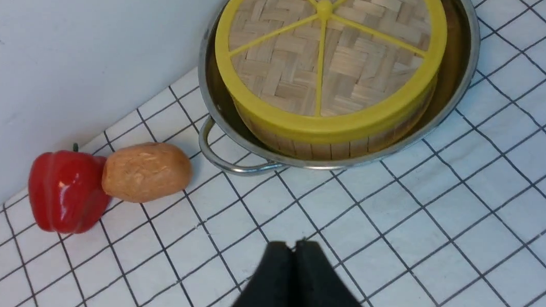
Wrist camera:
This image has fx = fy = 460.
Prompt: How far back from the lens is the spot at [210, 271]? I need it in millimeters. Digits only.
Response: 463

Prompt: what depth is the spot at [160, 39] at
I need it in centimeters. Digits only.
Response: 53.6

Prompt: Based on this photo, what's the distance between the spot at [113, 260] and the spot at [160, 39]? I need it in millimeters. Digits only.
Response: 250

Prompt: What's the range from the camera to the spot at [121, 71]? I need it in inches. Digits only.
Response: 21.2

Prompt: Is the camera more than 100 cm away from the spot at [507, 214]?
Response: No

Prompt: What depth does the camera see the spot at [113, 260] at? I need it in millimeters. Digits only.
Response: 493

